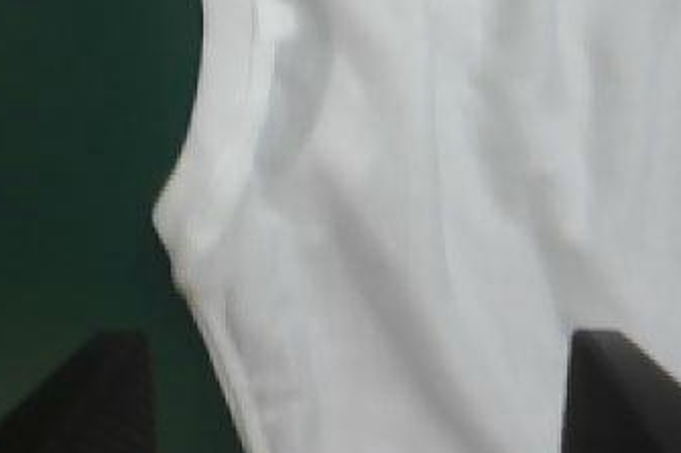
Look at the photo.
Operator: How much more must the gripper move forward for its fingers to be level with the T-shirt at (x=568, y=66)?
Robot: About 9.0 inches
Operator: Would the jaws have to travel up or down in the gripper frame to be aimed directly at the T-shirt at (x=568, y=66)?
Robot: Down
